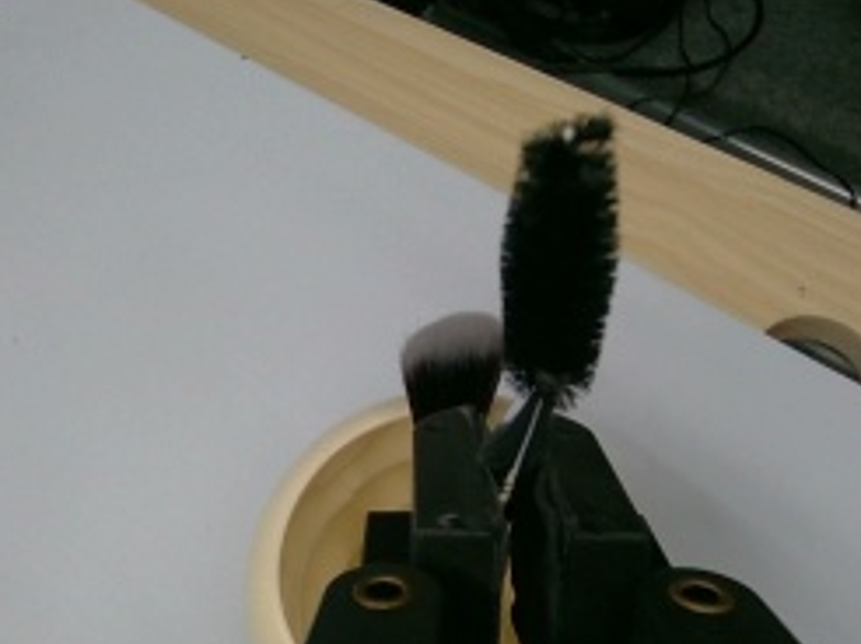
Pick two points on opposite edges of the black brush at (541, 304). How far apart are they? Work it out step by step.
Real size ≈ 1.2 cm
Endpoints: (501, 302), (606, 309)
Apparent size = sqrt((606 - 501)^2 + (309 - 302)^2) = 105 px
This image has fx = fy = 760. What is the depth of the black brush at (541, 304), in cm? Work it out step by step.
Distance = focal length * real size / apparent size = 760 * 1.2 / 105 = 8.7 cm
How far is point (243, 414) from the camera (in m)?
0.32
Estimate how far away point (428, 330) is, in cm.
17.9
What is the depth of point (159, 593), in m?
0.29
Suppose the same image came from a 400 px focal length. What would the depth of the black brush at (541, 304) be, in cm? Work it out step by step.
Distance = focal length * real size / apparent size = 400 * 1.2 / 105 = 4.6 cm
